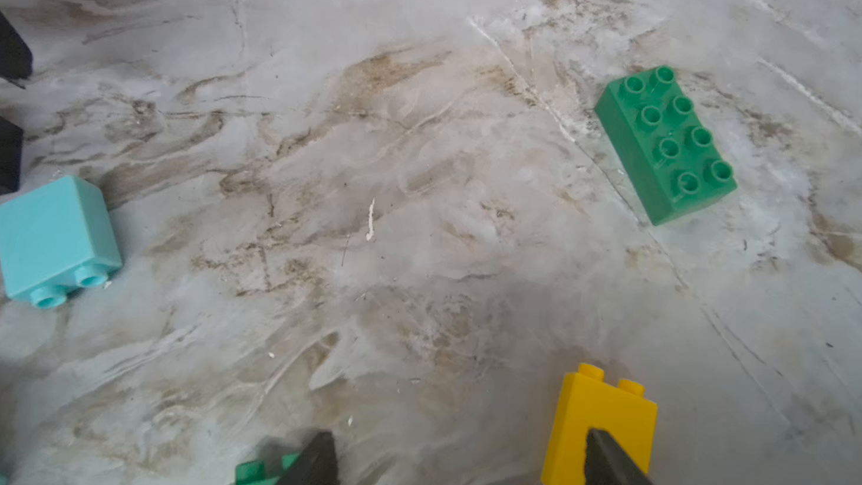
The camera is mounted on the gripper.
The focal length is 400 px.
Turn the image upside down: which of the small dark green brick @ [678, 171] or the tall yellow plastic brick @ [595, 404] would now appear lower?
the small dark green brick
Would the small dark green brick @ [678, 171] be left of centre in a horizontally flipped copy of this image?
yes
